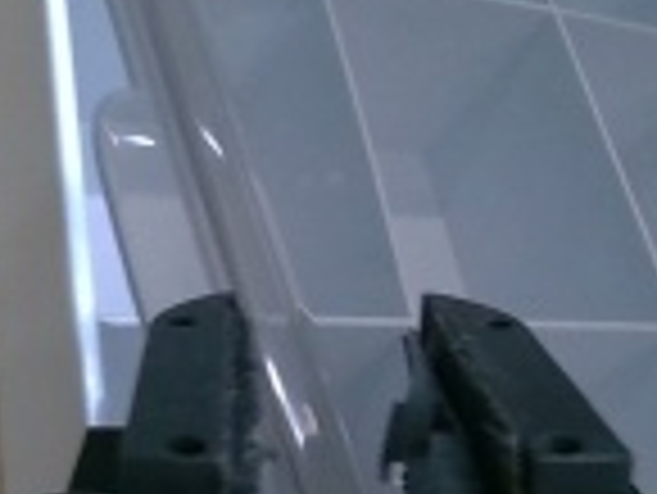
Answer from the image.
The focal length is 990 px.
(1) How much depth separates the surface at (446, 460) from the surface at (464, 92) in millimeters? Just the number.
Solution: 168
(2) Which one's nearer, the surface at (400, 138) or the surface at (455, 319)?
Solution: surface at (455, 319)
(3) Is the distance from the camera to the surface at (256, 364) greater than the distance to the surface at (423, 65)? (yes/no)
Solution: no
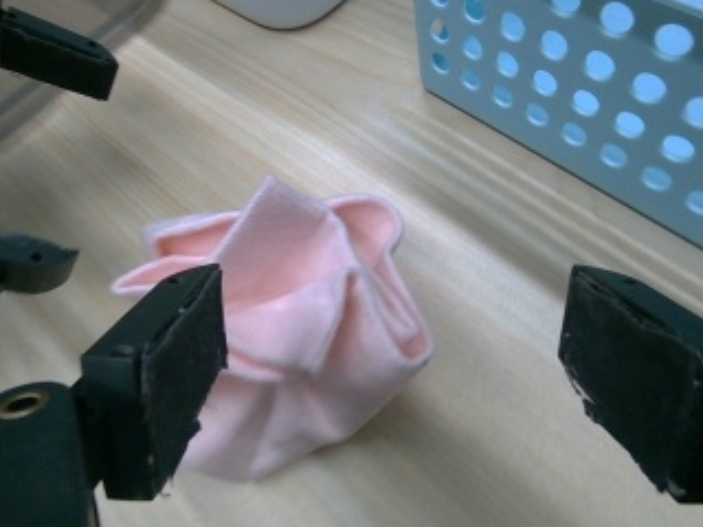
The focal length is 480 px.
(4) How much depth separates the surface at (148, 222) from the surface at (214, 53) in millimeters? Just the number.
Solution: 41
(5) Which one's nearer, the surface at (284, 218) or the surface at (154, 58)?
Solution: surface at (284, 218)
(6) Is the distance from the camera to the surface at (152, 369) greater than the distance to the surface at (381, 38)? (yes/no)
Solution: no
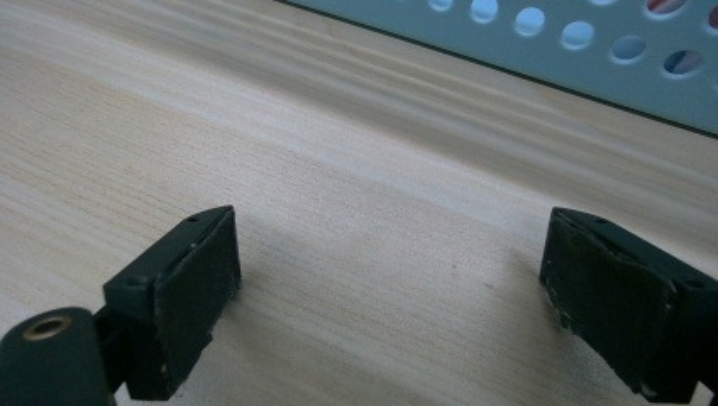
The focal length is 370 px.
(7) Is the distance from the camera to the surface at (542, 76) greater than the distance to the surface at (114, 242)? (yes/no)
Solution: yes
